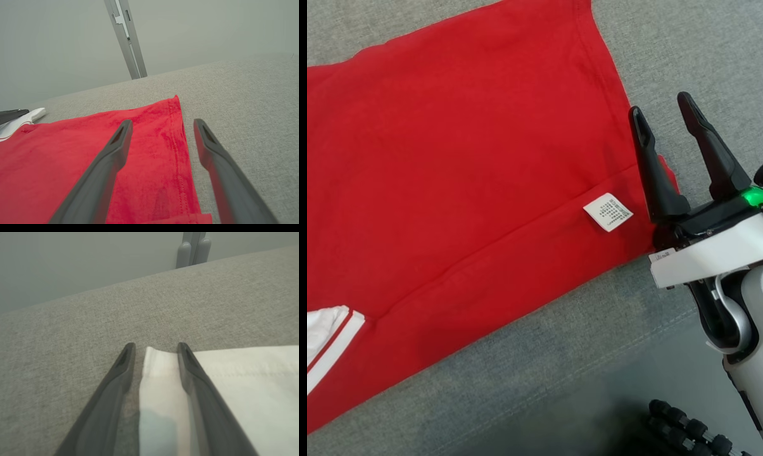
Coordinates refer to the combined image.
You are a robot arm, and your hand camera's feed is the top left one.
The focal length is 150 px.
the metal post at pixel (126, 40) camera range	24.1 inches
pixel (163, 139) distance from viewpoint	7.6 inches
distance from camera to pixel (102, 30)	23.2 inches
pixel (81, 191) camera depth	2.4 inches
pixel (26, 211) camera distance	6.4 inches
pixel (81, 191)–the metal post at pixel (126, 40) distance	25.1 inches
pixel (9, 161) distance to camera	8.8 inches
